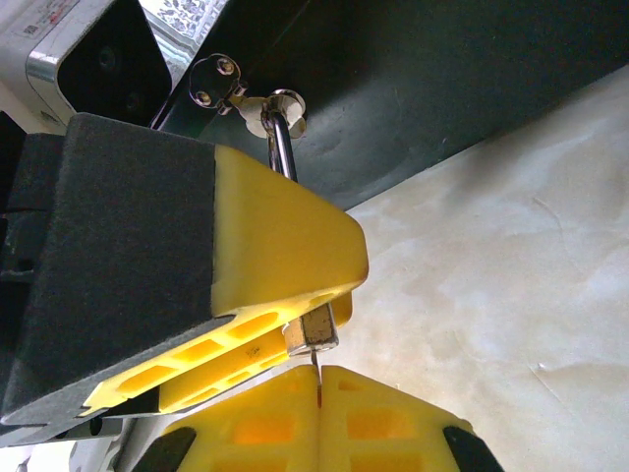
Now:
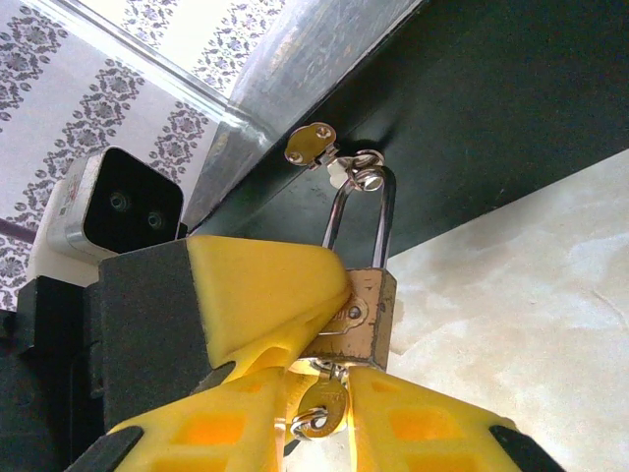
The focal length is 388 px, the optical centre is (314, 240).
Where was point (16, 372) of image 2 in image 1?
out of view
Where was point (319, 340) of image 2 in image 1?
moved
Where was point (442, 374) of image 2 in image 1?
[388, 291]
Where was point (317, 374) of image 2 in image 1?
moved
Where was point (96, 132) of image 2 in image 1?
hidden
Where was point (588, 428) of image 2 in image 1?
[517, 324]
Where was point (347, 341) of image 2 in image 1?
moved
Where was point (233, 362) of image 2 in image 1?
moved
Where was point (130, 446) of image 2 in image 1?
on the gripper
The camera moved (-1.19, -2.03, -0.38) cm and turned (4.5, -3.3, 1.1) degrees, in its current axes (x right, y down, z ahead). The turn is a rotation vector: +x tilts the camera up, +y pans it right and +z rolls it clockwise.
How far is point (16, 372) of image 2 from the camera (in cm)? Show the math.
Same point in image 1: out of view, so can't triangulate
Estimated depth ≈ 9.9 cm
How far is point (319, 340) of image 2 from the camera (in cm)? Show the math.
Same point in image 1: it moved, so can't triangulate
Estimated depth ≈ 9.8 cm
